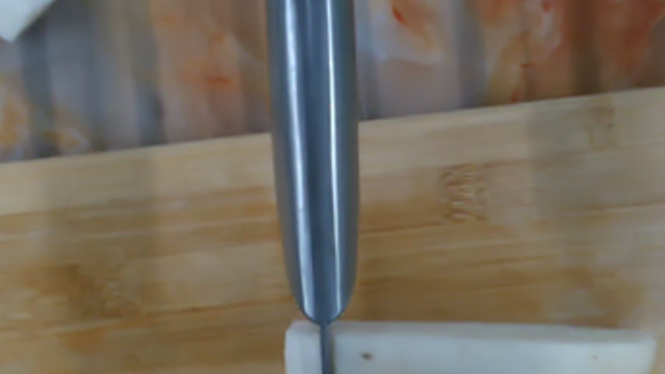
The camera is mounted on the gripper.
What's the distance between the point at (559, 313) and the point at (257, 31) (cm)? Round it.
15 cm.
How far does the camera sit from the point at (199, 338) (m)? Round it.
0.31 m.
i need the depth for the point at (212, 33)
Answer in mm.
323 mm.
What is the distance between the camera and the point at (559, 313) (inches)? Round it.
12 in.
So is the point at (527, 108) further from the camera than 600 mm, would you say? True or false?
False.
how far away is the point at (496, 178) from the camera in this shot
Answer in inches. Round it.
12 in.
